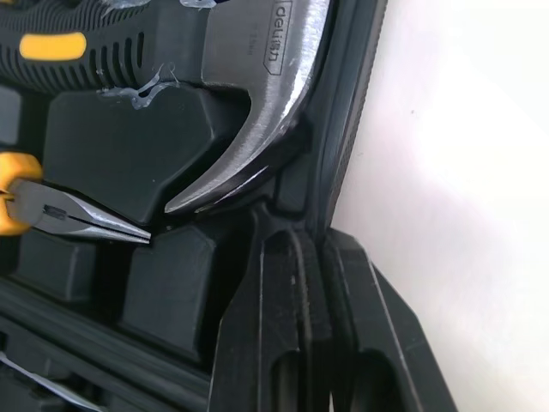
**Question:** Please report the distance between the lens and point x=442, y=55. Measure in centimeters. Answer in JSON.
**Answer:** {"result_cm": 9.8}

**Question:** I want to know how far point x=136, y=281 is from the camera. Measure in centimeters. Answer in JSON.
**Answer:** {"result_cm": 10.8}

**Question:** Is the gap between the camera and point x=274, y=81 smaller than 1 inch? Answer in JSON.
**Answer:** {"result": false}

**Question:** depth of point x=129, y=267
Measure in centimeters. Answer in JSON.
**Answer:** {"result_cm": 11.0}

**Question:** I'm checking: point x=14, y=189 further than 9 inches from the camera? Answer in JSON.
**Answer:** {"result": false}

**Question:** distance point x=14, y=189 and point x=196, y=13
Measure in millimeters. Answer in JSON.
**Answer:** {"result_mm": 98}

